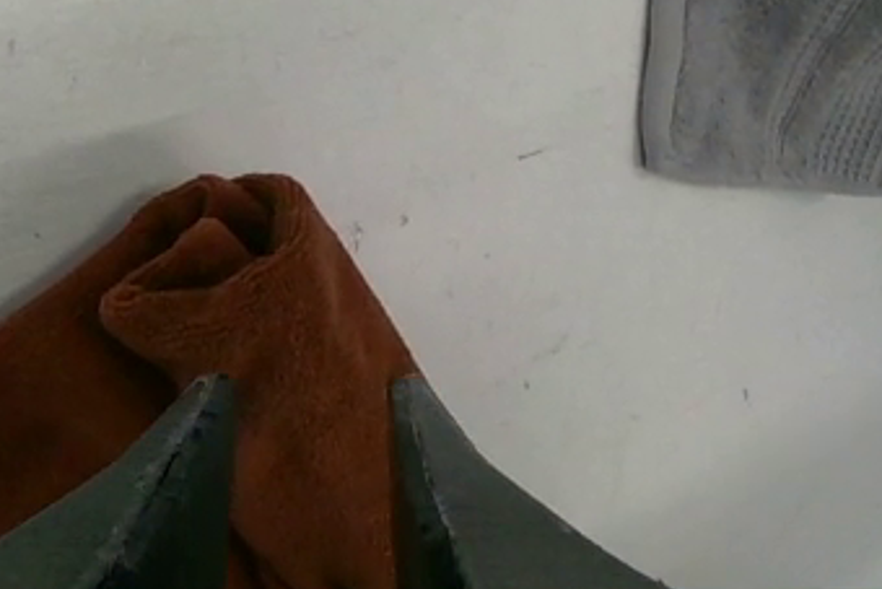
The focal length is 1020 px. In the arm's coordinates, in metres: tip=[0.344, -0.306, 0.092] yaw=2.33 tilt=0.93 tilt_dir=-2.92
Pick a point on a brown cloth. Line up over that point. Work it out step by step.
Brown cloth: at (229, 278)
Going straight down, the gripper lands at: (155, 328)
Offset right in the picture ≈ 0.014 m
Offset up in the picture ≈ 0.009 m
Picture right, in the arm's axes = (cos(yaw), sin(yaw)) = (cos(2.33), sin(2.33)) = (-0.688, 0.725)
Picture up, in the arm's axes = (-sin(yaw), cos(yaw)) = (-0.725, -0.688)
Move = offset right * picture right + offset up * picture up = 0.014 * (-0.688, 0.725) + 0.009 * (-0.725, -0.688) = (-0.016, 0.004) m
Target = tip + move = (0.344, -0.306) + (-0.016, 0.004) = (0.328, -0.302) m
Distance to move = sqrt((-0.016)^2 + 0.004^2) = 0.016 m
Already lined up (within 0.02 m)? 0.016 < 0.02, so yes
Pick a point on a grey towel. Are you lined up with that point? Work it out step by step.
Grey towel: at (839, 45)
Going straight down, the gripper lands at: (155, 328)
Offset right in the picture ≈ 0.238 m
Offset up in the picture ≈ 0.068 m
Picture right, in the arm's axes = (cos(yaw), sin(yaw)) = (cos(2.33), sin(2.33)) = (-0.688, 0.725)
Picture up, in the arm's axes = (-sin(yaw), cos(yaw)) = (-0.725, -0.688)
Move = offset right * picture right + offset up * picture up = 0.238 * (-0.688, 0.725) + 0.068 * (-0.725, -0.688) = (-0.213, 0.126) m
Target = tip + move = (0.344, -0.306) + (-0.213, 0.126) = (0.131, -0.180) m
Distance to move = sqrt((-0.213)^2 + 0.126^2) = 0.247 m
Lined up (within 0.02 m)? 0.247 >= 0.02, so no
